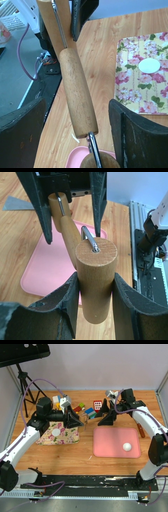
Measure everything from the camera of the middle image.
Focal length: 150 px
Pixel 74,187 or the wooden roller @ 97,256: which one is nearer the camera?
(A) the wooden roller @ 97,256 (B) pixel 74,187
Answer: A
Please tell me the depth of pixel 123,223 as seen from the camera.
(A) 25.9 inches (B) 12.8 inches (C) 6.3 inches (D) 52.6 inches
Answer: A
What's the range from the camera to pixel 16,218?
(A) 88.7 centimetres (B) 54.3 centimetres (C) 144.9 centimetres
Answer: B
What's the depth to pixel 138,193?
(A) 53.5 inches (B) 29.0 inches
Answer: B
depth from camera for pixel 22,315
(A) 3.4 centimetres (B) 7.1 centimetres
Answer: A
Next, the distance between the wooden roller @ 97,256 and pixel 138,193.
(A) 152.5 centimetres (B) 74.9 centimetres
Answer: B
